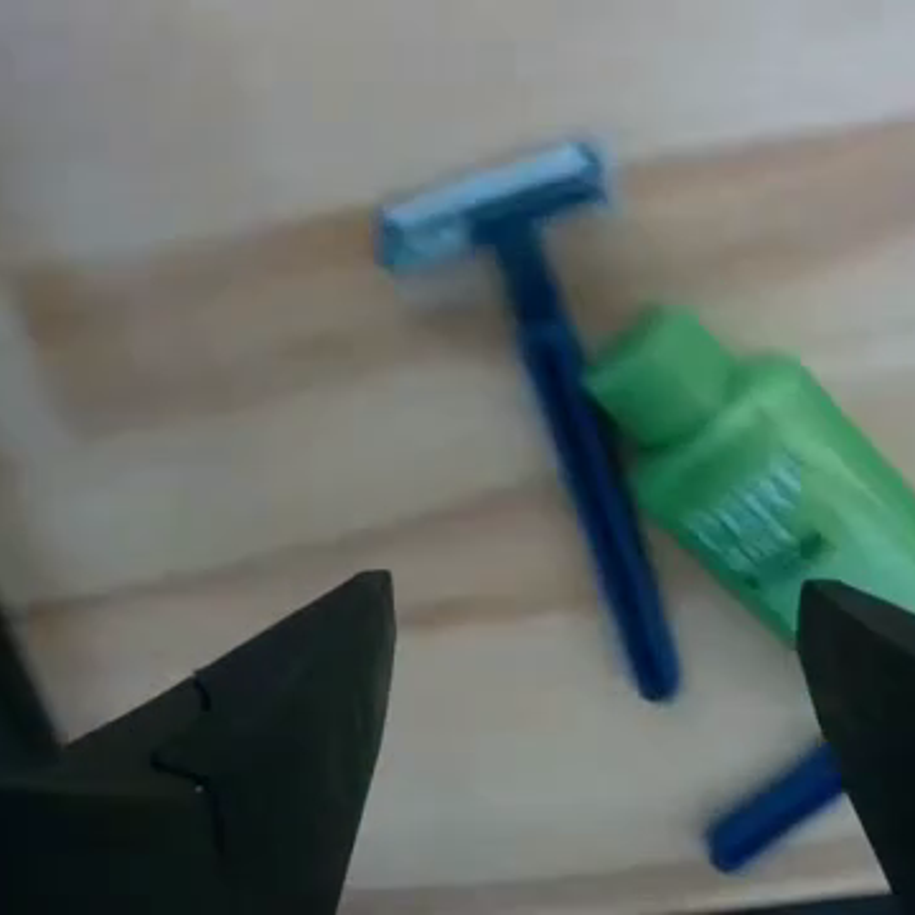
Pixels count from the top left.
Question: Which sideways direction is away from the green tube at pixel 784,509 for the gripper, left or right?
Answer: Left

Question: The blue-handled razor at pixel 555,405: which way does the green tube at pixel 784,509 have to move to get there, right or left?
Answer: Left

